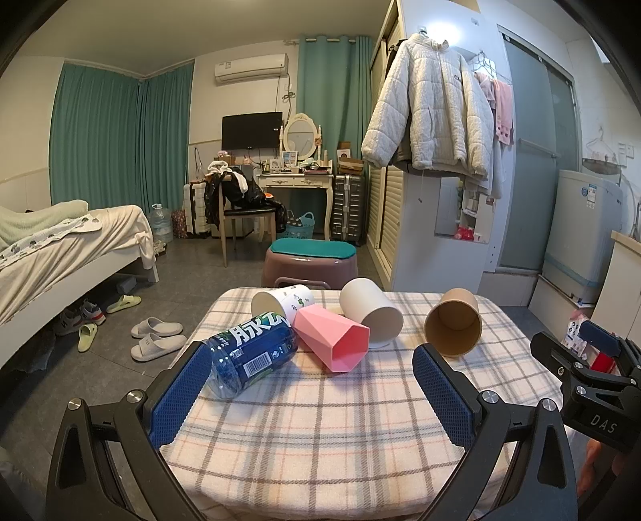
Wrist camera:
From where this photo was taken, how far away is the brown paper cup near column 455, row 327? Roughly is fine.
0.36 m

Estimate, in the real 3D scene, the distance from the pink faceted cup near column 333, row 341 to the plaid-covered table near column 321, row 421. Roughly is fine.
0.09 m

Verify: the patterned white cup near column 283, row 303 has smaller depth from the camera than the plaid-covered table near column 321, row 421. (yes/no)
No

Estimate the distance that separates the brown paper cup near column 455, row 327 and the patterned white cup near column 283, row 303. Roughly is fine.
0.28 m

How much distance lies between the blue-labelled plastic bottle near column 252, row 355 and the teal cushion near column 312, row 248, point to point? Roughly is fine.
0.66 m

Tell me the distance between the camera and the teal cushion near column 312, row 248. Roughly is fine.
0.88 m

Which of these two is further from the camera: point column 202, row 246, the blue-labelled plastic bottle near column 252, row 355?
Point column 202, row 246

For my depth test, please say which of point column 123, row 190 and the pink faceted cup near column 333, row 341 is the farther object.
Point column 123, row 190

